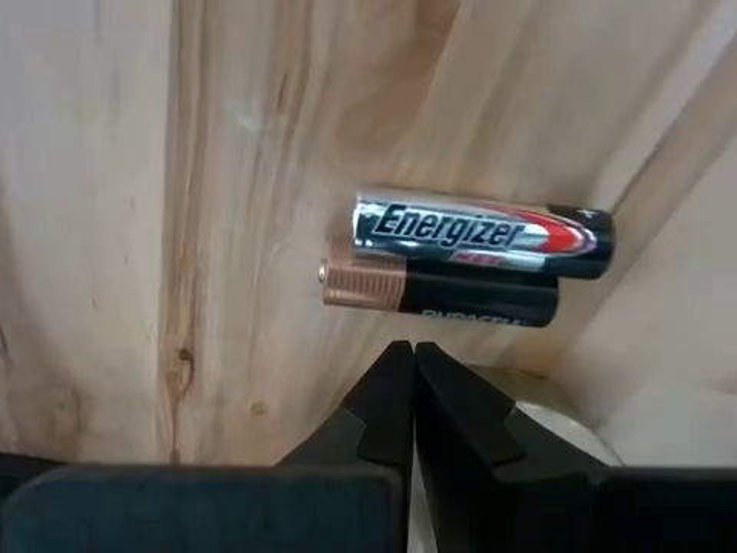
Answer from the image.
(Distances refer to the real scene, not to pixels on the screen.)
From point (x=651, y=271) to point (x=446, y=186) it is 6 cm.
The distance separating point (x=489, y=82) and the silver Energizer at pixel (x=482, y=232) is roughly 3 cm.
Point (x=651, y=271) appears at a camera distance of 13 cm.
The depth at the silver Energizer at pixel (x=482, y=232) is 11 cm.
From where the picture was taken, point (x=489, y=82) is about 10 cm away.
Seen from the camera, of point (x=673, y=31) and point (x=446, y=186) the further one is point (x=446, y=186).
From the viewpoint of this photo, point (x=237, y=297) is 14 cm away.
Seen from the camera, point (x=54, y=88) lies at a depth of 10 cm.
